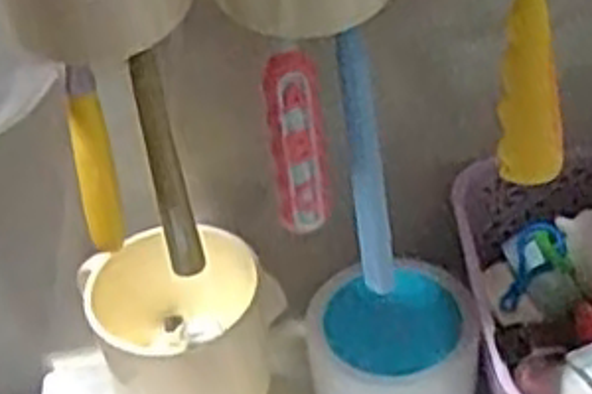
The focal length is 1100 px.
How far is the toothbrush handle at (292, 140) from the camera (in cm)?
41.5
